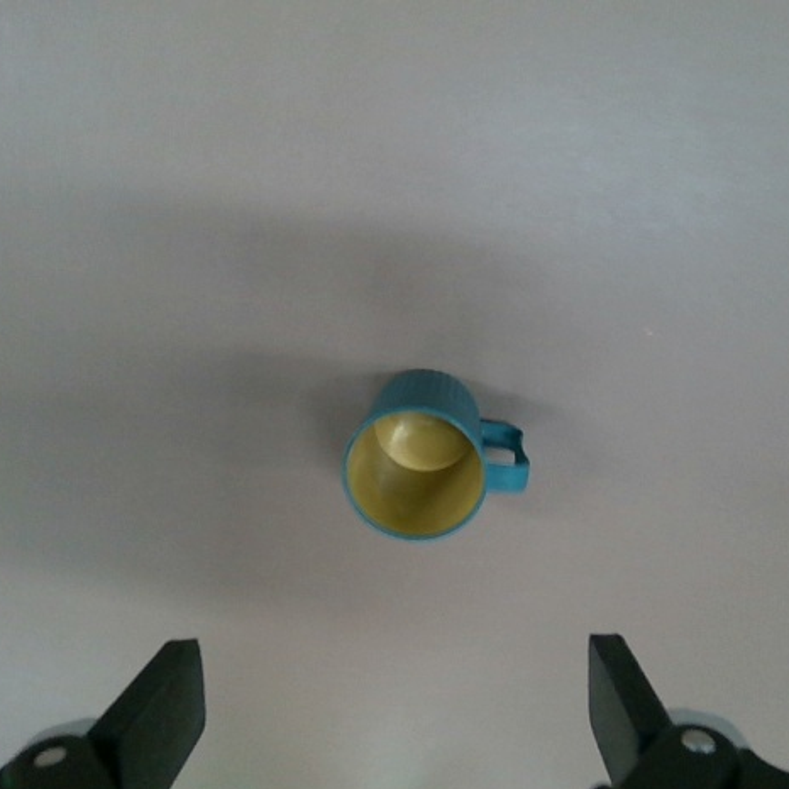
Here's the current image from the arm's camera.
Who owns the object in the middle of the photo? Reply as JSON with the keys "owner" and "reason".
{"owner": null, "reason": "The photo can't show who owns it."}

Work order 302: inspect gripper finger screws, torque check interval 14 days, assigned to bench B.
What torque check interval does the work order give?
14 days

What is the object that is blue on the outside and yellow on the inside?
It is a mug with a handle.

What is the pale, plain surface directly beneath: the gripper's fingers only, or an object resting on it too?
An object rests on it too

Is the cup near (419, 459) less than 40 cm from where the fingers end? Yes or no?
yes

